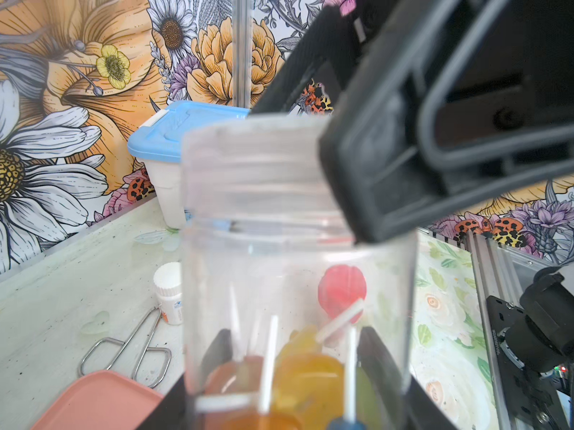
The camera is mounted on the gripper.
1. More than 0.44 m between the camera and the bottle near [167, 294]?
No
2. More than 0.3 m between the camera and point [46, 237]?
Yes
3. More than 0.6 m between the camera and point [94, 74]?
No
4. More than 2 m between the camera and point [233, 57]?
No
